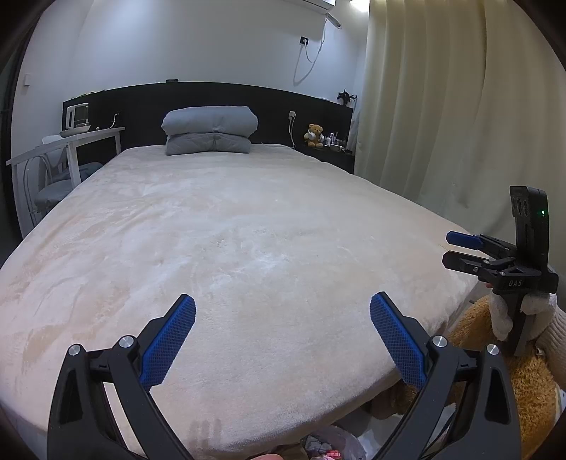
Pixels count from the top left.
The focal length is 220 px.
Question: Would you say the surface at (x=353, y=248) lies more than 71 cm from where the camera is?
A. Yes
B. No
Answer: B.

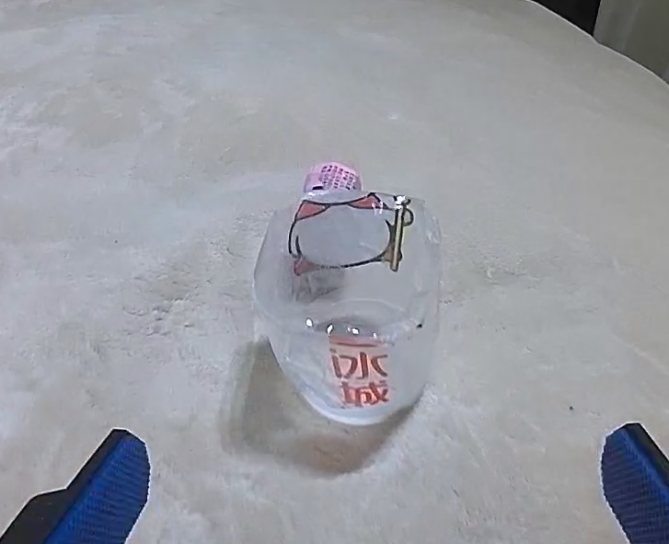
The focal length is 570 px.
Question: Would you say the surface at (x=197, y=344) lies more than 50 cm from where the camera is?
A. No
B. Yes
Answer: A.

